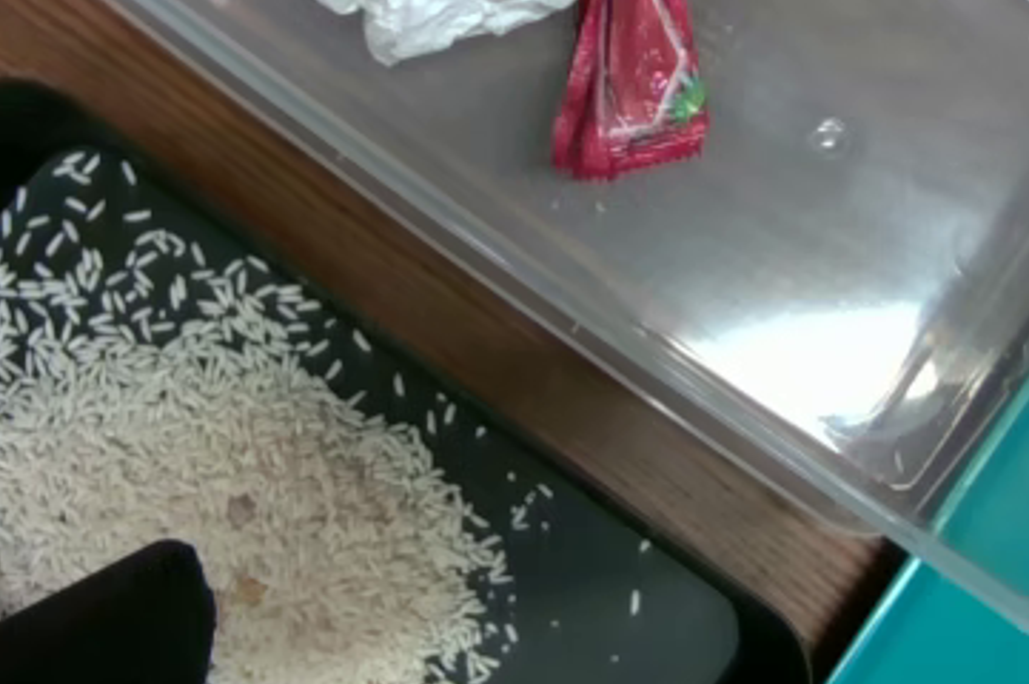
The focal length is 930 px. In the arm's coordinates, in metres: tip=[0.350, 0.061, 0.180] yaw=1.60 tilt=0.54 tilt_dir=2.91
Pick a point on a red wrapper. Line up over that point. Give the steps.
Red wrapper: at (631, 126)
Where the gripper would land: (557, 421)
Error right in the picture ≈ 0.016 m
Error up in the picture ≈ 0.082 m
Picture right, in the arm's axes = (cos(yaw), sin(yaw)) = (cos(1.60), sin(1.60)) = (-0.029, 1.000)
Picture up, in the arm's axes = (-sin(yaw), cos(yaw)) = (-1.000, -0.029)
Move = error right · picture right + error up · picture up = 0.016 · (-0.029, 1.000) + 0.082 · (-1.000, -0.029) = (-0.082, 0.014) m
New position = tip + move = (0.350, 0.061) + (-0.082, 0.014) = (0.268, 0.075) m
Distance to move = √((-0.082)² + 0.014²) = 0.083 m
Lined up before the move (within 0.02 m)? 0.083 ≥ 0.02, so no
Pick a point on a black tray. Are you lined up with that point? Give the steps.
Black tray: at (705, 645)
Where the gripper would land: (557, 421)
Error right in the picture ≈ 0.046 m
Error up in the picture ≈ -0.067 m
Picture right, in the arm's axes = (cos(yaw), sin(yaw)) = (cos(1.60), sin(1.60)) = (-0.029, 1.000)
Picture up, in the arm's axes = (-sin(yaw), cos(yaw)) = (-1.000, -0.029)
Move = error right · picture right + error up · picture up = 0.046 · (-0.029, 1.000) + (-0.067) · (-1.000, -0.029) = (0.066, 0.048) m
New position = tip + move = (0.350, 0.061) + (0.066, 0.048) = (0.416, 0.109) m
Distance to move = √(0.066² + 0.048²) = 0.082 m
Lined up (within 0.02 m)? 0.082 ≥ 0.02, so no
